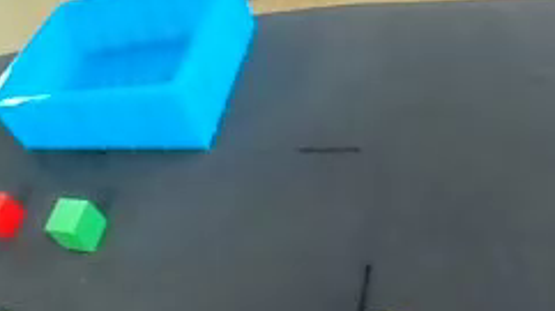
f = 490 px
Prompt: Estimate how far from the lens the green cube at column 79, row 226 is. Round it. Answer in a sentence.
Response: The depth is 35 centimetres.

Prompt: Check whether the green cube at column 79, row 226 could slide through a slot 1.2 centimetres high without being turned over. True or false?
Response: False

